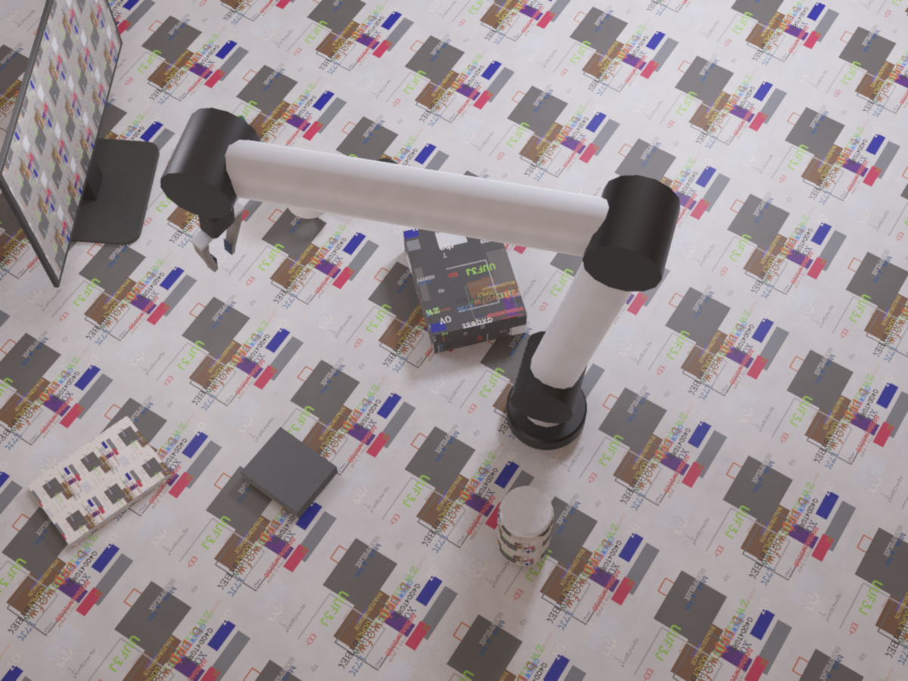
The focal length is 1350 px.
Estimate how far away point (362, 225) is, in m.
2.38
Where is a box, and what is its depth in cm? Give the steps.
Location: (289, 472)
Edge pixels: (260, 450), (319, 493)
Size in pixels = √((319 - 260)² + (493 - 450)²) = 73 px
Real size ≈ 12.2 cm
Distance = focal length × real size / size in pixels = 1350 × 12.2 / 73 = 225.6 cm
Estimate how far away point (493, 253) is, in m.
2.28
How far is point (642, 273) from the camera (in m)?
1.65
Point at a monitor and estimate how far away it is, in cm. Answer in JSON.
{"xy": [67, 139], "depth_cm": 220.4}
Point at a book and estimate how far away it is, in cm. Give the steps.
Location: (99, 481)
Edge pixels: (48, 516), (149, 445)
Size in pixels = √((149 - 48)² + (516 - 445)²) = 123 px
Real size ≈ 18.9 cm
Distance = focal length × real size / size in pixels = 1350 × 18.9 / 123 = 207.4 cm
